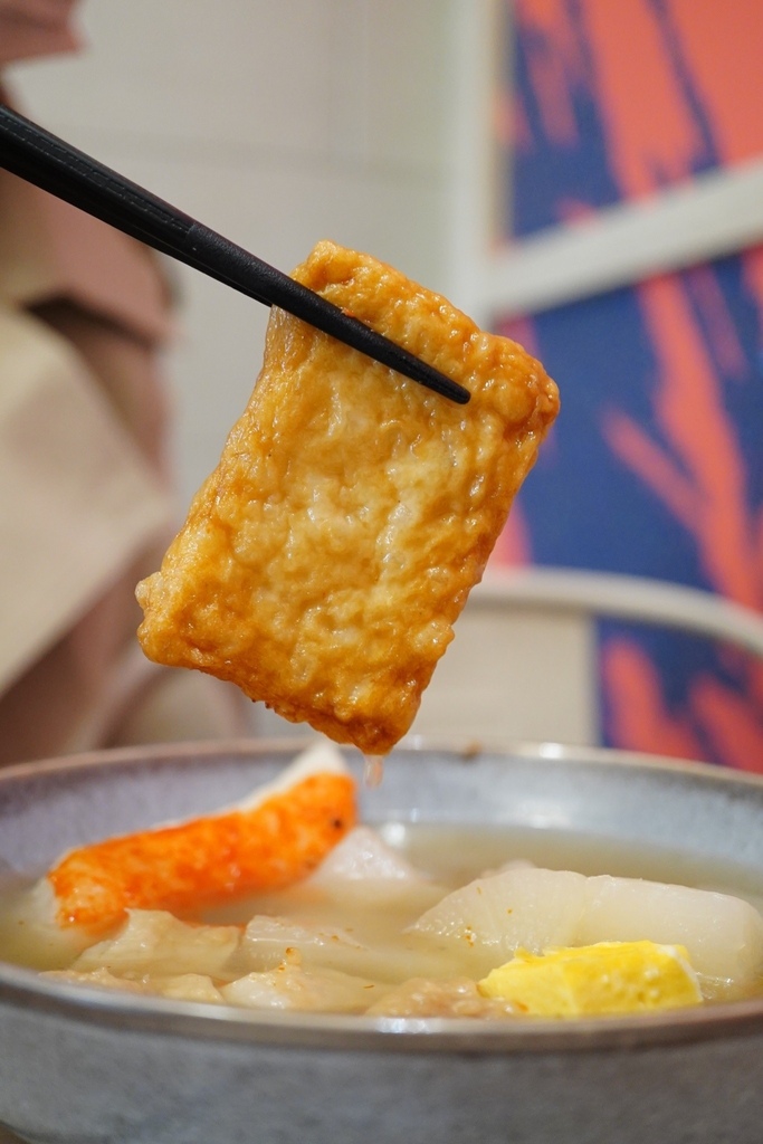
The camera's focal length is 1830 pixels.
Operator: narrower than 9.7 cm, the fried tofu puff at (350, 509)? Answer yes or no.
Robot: Yes
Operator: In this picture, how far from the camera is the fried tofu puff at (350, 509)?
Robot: Approximately 28.7 cm
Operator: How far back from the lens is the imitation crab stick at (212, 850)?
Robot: Approximately 32.3 cm
